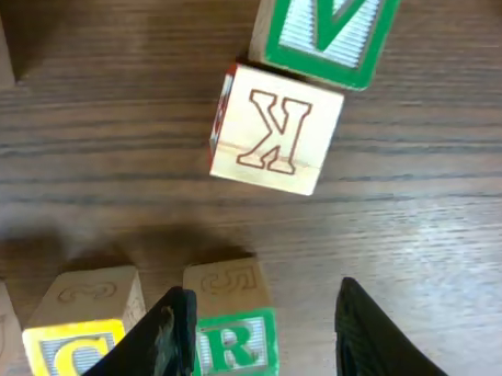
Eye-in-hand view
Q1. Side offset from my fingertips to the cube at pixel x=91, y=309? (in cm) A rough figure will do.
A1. 5 centimeters to the left, roughly.

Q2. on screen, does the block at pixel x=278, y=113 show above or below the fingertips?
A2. In the image, the block at pixel x=278, y=113 is above the fingertips.

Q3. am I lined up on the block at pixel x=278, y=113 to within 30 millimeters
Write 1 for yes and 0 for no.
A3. 0

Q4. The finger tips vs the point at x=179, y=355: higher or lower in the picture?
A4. In the picture, the finger tips appear higher than the point at x=179, y=355.

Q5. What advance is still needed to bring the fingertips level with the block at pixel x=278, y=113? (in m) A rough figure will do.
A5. I'd say 0.02 meters.

